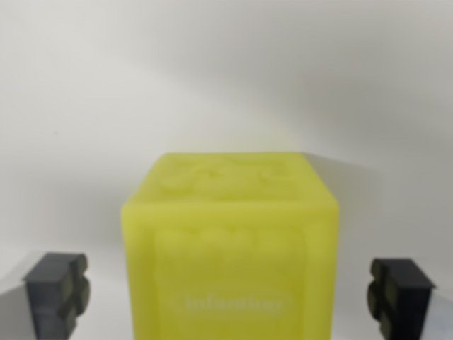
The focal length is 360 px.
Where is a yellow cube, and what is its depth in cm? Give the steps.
Pixel: (230, 233)
Opposite edges: (125, 246), (335, 246)
Size in the image = 335 - 125 = 210 px
Actual size ≈ 5.5 cm
Depth = focal length × actual size / size in the image = 360 × 5.5 / 210 = 9.4 cm
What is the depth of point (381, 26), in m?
0.125
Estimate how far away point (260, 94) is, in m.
0.131
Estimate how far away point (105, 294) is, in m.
0.155
